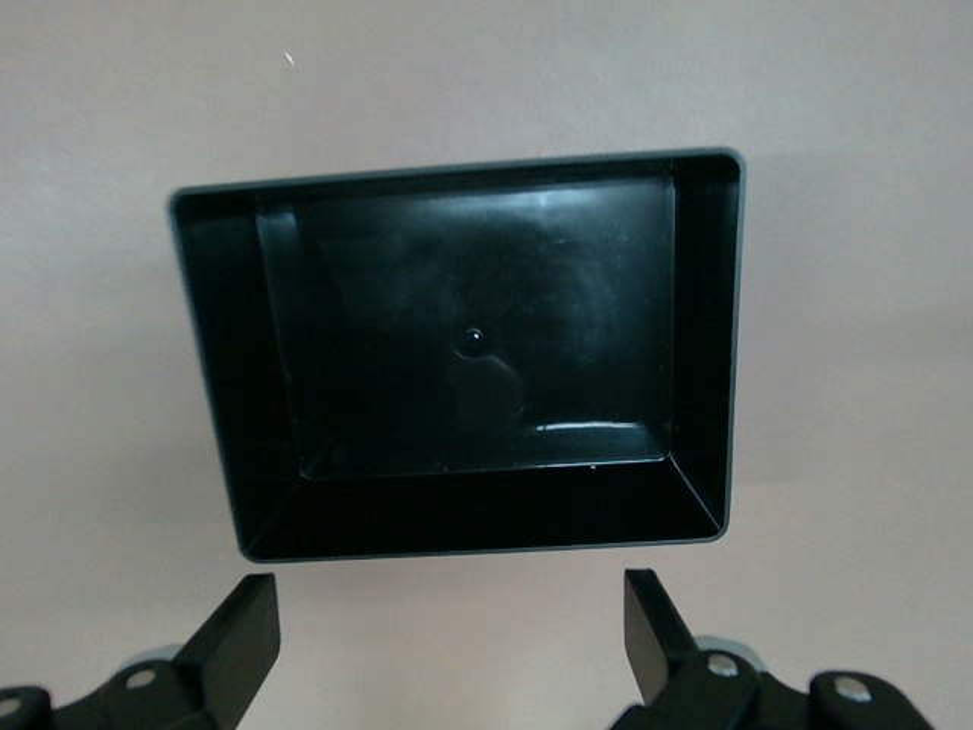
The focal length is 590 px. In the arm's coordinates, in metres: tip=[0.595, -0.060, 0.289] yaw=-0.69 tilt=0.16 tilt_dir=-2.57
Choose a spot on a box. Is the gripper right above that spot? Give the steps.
Box: at (475, 358)
Going straight down, the gripper lands at: (491, 342)
Error right in the picture ≈ -0.012 m
Error up in the picture ≈ -0.012 m
Picture right, in the arm's axes = (cos(yaw), sin(yaw)) = (cos(-0.69), sin(-0.69)) = (0.771, -0.637)
Picture up, in the arm's axes = (-sin(yaw), cos(yaw)) = (0.637, 0.771)
Move = error right × picture right + error up × picture up = -0.012 × (0.771, -0.637) + (-0.012) × (0.637, 0.771) = (-0.017, -0.002) m
New position = tip + move = (0.595, -0.060) + (-0.017, -0.002) = (0.578, -0.062) m
Distance to move = √((-0.017)² + (-0.002)²) = 0.017 m
Lined up (within 0.02 m)? 0.017 < 0.02, so yes
